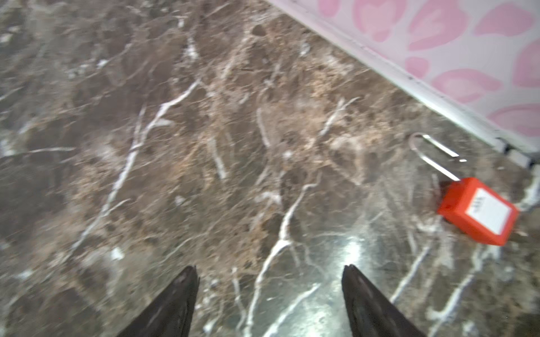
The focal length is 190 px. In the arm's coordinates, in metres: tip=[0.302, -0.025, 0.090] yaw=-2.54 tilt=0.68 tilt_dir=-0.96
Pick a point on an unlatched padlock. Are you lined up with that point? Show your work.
Unlatched padlock: pixel (473, 207)
Going straight down, the gripper lands at: (267, 247)
Error right in the picture: about 0.184 m
Error up in the picture: about 0.033 m
Picture right, in the arm's axes = (cos(yaw), sin(yaw)) = (cos(-2.54), sin(-2.54)) = (-0.824, -0.566)
Picture up, in the arm's axes = (-sin(yaw), cos(yaw)) = (0.566, -0.824)
Move = error right * picture right + error up * picture up = 0.184 * (-0.824, -0.566) + 0.033 * (0.566, -0.824) = (-0.133, -0.131) m
Target = tip + move = (0.302, -0.025) + (-0.133, -0.131) = (0.169, -0.156) m
Length of the move = sqrt((-0.133)^2 + (-0.131)^2) = 0.187 m
Lined up (within 0.02 m)? 0.187 >= 0.02, so no
